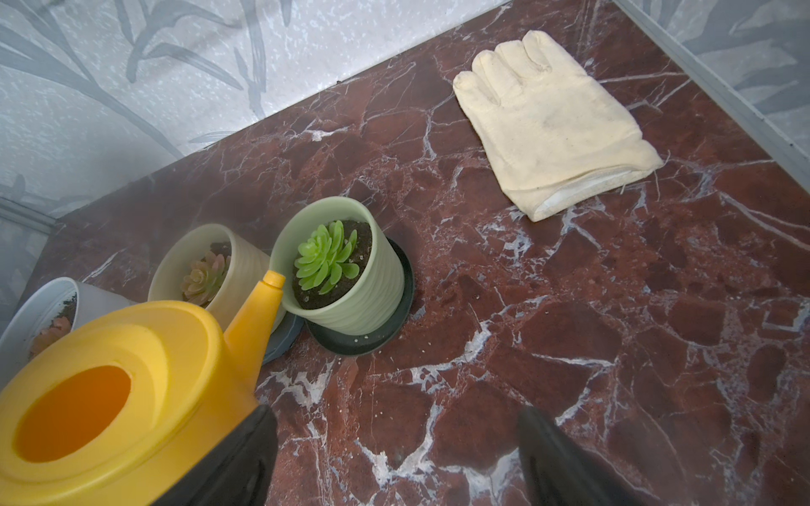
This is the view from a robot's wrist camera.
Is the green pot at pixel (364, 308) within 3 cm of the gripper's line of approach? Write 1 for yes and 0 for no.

0

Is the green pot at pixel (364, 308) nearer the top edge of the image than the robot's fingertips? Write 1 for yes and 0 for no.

1.

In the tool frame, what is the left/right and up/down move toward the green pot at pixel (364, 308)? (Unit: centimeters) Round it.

The sideways and vertical offset from the gripper's axis to the green pot at pixel (364, 308) is 3 cm to the left and 6 cm down.

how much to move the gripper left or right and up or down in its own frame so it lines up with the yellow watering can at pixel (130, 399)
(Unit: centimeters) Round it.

The gripper should go 13 cm to the left and 3 cm down.

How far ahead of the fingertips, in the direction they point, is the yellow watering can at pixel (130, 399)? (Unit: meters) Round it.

Estimated 0.03 m.

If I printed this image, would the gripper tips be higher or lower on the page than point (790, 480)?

The gripper tips are higher in the image.

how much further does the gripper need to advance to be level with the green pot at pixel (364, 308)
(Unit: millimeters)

133 mm more.

